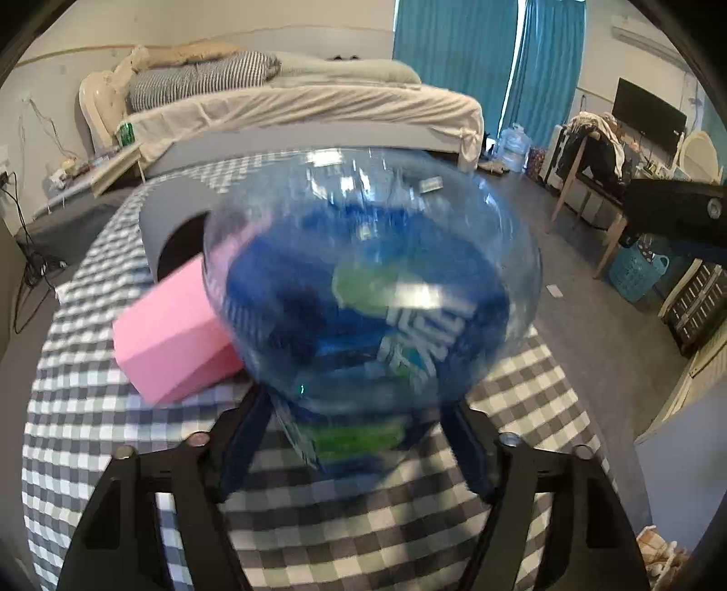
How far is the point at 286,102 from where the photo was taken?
1005 millimetres

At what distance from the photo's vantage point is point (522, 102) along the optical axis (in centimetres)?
219.4

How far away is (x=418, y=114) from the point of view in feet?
3.75

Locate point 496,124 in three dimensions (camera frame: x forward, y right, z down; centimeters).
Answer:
(259.4, 179.9, -235.1)

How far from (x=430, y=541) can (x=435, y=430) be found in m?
0.06

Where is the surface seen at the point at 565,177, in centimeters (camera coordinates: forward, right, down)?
(119.5, 130.1, -81.6)

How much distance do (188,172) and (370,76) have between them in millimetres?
1685

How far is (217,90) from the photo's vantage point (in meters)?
0.94

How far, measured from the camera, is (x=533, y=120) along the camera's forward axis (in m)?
2.23

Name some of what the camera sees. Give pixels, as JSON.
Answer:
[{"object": "cup", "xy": [372, 296]}]

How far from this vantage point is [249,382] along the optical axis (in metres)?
0.14

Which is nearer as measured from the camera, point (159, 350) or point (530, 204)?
point (159, 350)

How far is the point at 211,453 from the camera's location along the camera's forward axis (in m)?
0.07

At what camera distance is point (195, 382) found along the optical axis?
108 mm

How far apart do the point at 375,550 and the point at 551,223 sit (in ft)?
6.31

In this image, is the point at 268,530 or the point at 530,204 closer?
the point at 268,530

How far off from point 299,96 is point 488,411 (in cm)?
140.3

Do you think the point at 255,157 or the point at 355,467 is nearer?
the point at 355,467
